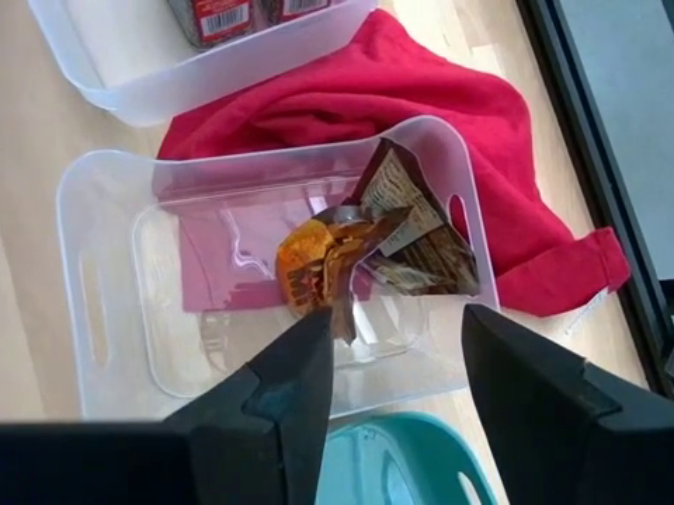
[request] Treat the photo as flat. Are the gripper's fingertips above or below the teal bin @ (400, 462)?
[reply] Above.
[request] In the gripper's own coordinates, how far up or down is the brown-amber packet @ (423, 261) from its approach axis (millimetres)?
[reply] Down by 28 mm.
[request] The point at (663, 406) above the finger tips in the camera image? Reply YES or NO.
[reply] NO.
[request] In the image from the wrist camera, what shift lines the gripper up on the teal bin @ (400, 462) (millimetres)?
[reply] Right by 21 mm / down by 169 mm.
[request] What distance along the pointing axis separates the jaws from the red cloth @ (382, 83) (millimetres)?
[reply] 189 mm.
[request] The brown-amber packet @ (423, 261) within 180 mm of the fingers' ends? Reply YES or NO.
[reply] YES.
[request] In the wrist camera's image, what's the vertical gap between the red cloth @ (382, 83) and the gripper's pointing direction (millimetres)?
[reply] Up by 54 mm.
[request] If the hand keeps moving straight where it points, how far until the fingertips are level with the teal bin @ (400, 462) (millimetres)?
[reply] 126 mm.
